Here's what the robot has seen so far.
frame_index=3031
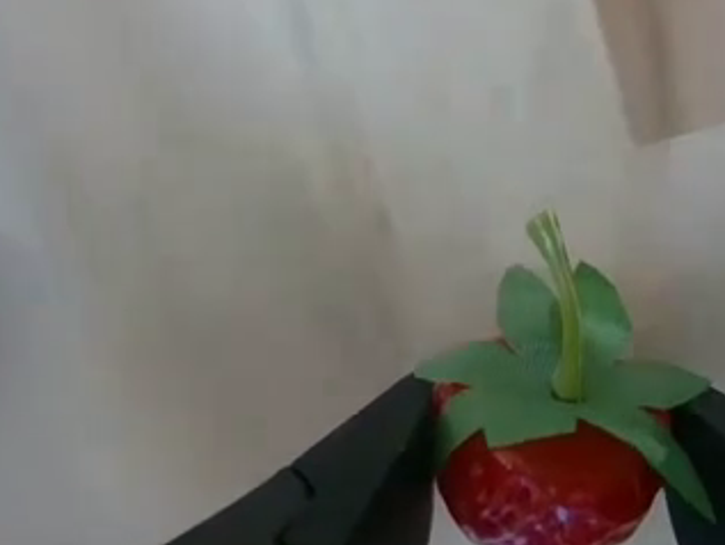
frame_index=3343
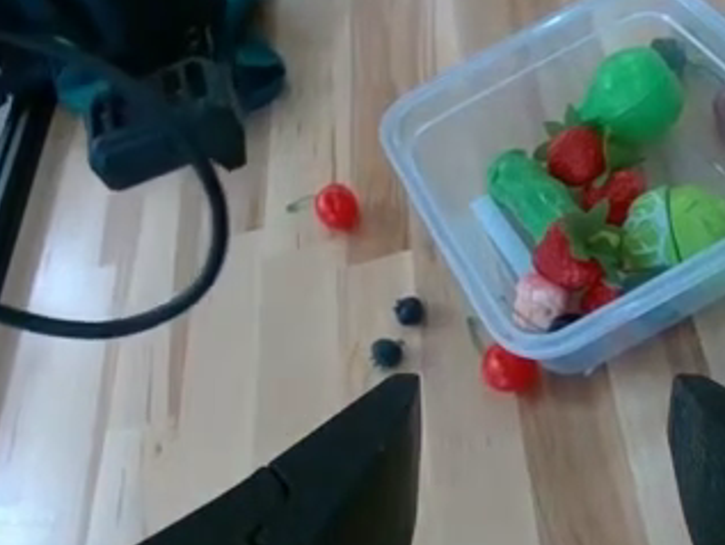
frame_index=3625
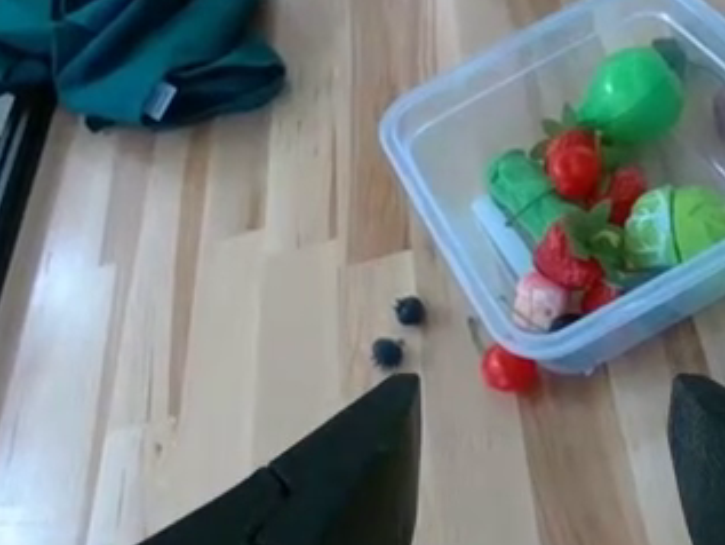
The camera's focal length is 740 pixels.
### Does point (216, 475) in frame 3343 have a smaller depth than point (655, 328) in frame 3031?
nope

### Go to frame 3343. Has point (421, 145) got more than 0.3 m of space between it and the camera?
yep

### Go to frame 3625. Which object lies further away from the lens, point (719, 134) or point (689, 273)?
point (719, 134)

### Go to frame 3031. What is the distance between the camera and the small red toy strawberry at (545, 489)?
about 0.085 m

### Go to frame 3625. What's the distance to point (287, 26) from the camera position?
about 0.558 m

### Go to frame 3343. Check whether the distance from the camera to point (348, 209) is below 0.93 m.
yep

